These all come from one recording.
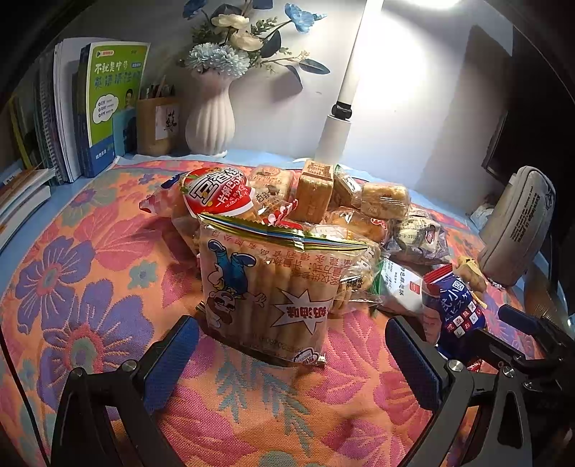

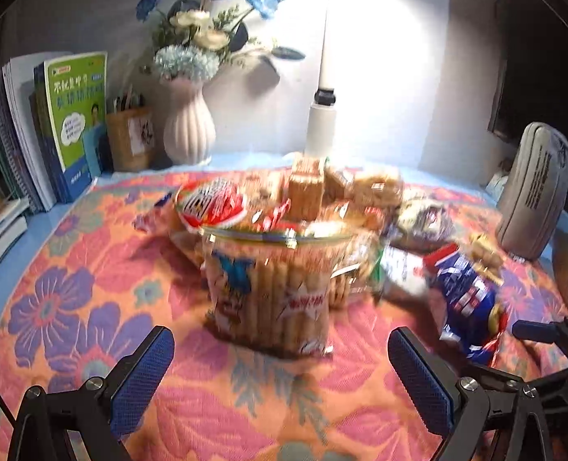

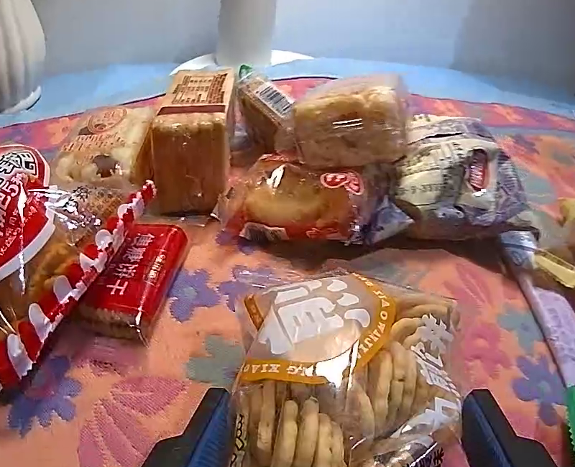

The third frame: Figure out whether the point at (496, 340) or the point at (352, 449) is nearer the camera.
The point at (352, 449).

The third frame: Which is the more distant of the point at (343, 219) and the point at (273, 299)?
The point at (343, 219).

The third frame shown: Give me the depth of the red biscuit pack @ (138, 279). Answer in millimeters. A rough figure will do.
Roughly 181 mm.

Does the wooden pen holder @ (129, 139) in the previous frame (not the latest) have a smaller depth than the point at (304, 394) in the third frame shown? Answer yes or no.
No.

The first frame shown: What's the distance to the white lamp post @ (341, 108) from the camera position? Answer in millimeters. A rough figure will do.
Roughly 322 mm.

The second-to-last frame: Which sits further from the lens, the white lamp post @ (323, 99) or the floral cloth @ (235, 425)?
The white lamp post.

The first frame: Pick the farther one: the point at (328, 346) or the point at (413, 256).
The point at (413, 256).

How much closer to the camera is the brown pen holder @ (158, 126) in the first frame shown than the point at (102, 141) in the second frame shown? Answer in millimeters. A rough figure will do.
91 mm.

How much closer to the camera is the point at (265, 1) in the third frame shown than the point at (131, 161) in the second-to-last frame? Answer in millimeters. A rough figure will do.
65 mm.

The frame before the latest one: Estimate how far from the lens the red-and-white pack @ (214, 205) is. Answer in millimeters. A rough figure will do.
Roughly 207 mm.

